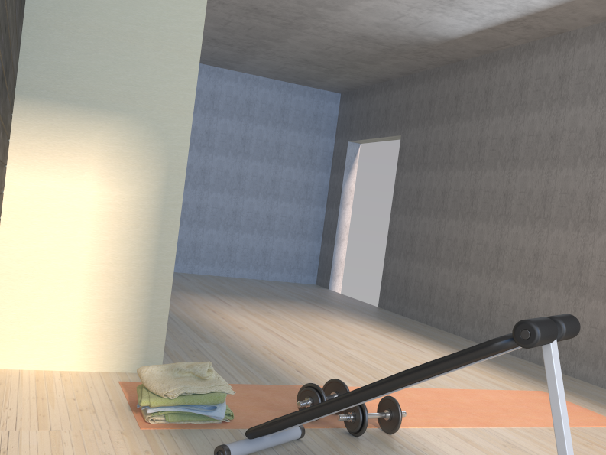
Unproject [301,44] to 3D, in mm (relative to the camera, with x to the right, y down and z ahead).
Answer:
(-15, -1947, 7279)

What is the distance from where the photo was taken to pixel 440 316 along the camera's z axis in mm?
6848

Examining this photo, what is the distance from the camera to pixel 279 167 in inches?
373

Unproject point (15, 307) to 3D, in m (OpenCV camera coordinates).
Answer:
(-1.44, 0.40, 3.42)

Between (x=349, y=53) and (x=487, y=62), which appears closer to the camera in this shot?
(x=487, y=62)

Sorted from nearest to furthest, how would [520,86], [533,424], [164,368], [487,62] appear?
[164,368], [533,424], [520,86], [487,62]

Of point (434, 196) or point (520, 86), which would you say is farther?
point (434, 196)

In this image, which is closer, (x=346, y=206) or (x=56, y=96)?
(x=56, y=96)

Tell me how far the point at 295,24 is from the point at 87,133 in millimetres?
3522

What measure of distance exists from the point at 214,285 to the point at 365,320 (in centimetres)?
213

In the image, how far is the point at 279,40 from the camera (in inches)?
285

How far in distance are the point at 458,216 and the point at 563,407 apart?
4.86 m

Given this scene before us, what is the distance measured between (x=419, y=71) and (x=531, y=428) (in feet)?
16.7

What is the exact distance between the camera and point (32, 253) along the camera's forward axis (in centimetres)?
343

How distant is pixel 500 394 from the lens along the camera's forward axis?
166 inches

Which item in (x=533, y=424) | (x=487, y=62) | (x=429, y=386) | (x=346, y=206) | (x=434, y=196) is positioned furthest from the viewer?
(x=346, y=206)

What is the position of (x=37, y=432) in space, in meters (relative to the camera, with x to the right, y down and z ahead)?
(-1.02, 0.79, 2.61)

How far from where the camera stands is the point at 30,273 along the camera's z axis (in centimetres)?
344

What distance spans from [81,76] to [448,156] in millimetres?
4446

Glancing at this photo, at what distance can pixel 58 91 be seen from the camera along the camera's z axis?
11.3 feet

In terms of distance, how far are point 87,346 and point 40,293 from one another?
37 cm

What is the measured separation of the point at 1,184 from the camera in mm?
2864

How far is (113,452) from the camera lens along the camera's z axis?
250 cm
